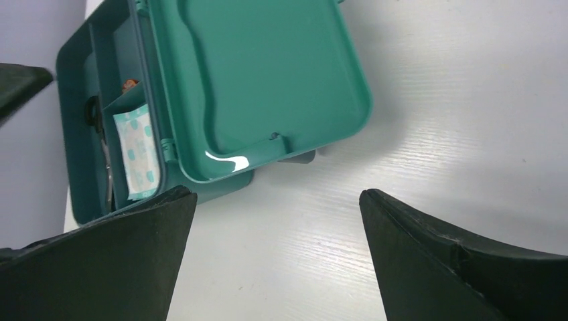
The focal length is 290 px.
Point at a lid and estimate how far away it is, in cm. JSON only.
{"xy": [268, 96], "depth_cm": 24.4}
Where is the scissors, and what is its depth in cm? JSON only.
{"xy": [93, 112], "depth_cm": 34.3}
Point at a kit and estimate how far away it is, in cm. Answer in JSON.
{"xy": [211, 87], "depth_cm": 26.1}
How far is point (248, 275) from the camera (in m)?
0.340
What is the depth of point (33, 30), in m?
0.543
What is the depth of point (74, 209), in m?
0.308
